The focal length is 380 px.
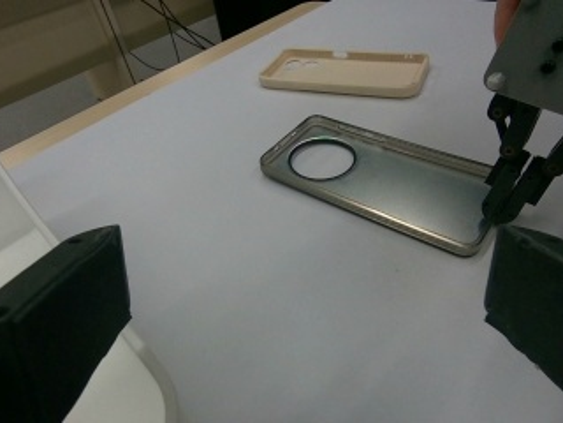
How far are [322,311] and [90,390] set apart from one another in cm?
12.8

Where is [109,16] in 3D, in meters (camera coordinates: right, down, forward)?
(-0.671, -0.761, 1.475)

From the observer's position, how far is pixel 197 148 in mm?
349

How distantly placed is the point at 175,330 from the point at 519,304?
177 millimetres

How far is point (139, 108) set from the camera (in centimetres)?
42.5

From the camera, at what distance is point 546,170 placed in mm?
200

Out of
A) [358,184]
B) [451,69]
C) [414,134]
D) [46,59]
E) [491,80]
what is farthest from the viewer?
[46,59]

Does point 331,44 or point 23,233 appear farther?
point 331,44

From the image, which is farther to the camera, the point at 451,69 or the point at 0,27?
the point at 0,27

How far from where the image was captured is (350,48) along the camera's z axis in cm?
45.8

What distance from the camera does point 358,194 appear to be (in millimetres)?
274

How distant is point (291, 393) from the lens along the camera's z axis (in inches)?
7.06

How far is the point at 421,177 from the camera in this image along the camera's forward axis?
280 mm

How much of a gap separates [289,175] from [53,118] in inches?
83.84

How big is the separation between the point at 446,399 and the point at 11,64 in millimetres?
1683

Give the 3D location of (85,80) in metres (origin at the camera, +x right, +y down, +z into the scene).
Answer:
(-1.168, -0.780, 2.245)

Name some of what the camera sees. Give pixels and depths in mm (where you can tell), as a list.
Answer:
- beige phone case (347, 71): 414 mm
- grey see-through phone case (396, 180)

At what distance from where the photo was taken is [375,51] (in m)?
0.42
